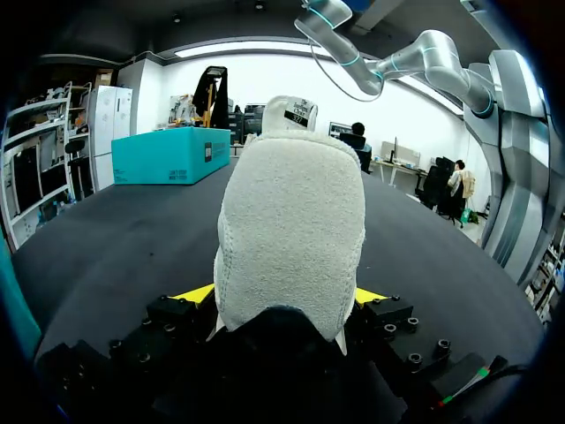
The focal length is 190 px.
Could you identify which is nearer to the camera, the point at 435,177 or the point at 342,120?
the point at 435,177

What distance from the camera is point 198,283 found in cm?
14.3

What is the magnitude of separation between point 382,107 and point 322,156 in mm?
3816

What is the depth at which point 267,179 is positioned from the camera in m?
0.06

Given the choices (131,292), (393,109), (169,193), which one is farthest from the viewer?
(393,109)

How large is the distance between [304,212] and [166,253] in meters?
0.18

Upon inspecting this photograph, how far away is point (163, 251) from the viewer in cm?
17.6

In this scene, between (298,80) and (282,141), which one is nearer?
(282,141)

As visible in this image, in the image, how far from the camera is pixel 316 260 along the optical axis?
0.06 meters

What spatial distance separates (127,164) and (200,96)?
2.16m

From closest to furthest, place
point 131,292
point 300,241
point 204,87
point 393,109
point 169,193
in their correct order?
point 300,241, point 131,292, point 169,193, point 204,87, point 393,109

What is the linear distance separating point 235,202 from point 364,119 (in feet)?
11.82

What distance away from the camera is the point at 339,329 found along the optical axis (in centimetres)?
6.4

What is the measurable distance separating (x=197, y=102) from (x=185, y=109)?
1.18 meters

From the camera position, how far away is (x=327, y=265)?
61 millimetres

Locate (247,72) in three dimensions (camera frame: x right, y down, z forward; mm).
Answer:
(-581, -2511, 2512)

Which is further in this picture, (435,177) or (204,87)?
(435,177)

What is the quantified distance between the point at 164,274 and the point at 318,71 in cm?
355.5

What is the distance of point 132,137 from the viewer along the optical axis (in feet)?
1.12

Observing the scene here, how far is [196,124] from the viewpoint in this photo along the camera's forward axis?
2.54 m

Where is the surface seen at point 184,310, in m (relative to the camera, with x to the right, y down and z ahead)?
(-0.040, 0.039, 0.064)

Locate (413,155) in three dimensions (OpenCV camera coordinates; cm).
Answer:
(277.3, -127.1, 302.9)

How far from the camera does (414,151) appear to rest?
9.844 feet
